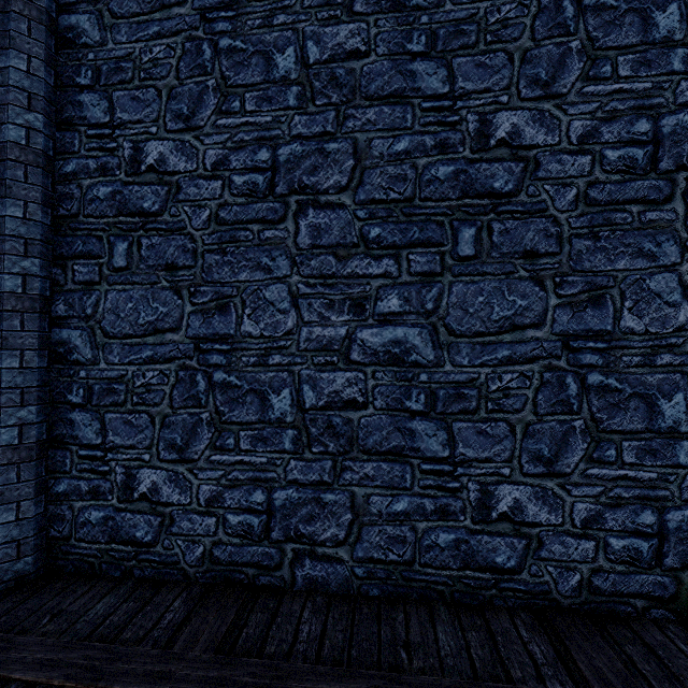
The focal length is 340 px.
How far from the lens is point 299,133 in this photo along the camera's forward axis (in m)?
3.43

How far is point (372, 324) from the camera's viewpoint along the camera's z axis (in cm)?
331

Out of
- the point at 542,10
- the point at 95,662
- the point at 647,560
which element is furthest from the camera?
the point at 542,10

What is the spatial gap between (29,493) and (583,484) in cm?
532

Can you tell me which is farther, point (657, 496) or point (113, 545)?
point (113, 545)

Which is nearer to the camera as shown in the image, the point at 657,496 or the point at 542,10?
the point at 657,496

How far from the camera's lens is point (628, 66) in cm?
312

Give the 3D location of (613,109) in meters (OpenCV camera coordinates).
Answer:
(2.45, -2.13, 3.12)

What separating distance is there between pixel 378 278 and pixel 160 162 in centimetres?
259

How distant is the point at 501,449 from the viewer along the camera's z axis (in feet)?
10.4

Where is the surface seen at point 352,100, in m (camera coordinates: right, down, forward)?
(0.08, -2.40, 3.38)

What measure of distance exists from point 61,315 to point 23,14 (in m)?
3.05

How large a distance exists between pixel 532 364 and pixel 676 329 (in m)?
1.25

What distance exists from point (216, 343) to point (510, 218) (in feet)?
10.1

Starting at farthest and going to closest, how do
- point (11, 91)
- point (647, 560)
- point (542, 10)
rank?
1. point (11, 91)
2. point (542, 10)
3. point (647, 560)

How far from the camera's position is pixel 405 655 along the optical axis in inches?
103

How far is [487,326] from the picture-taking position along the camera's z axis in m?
3.20

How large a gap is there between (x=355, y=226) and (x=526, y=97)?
1.97m

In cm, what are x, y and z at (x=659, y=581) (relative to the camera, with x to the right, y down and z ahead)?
(275, 206, 300)

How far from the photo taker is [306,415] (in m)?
3.36

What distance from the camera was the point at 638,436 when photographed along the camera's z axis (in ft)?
9.98

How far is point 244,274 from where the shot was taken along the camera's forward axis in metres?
3.46

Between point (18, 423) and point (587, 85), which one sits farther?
point (18, 423)
